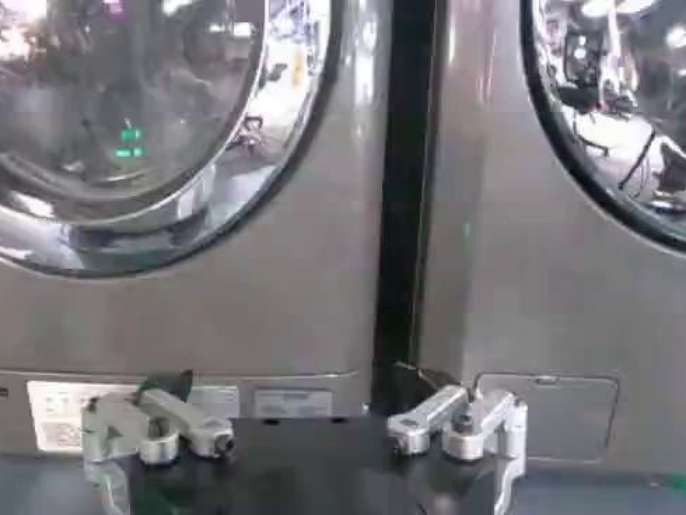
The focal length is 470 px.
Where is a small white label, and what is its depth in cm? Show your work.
Location: (277, 403)
Endpoints: (255, 403), (332, 403)
Size in pixels = 332 - 255 = 77 px
True size ~ 9.9 cm
Distance from the camera = focal length * true size / size in pixels = 470 * 9.9 / 77 = 60.4 cm
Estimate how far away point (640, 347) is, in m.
0.54
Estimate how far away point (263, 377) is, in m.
0.59
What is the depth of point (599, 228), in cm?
51.3
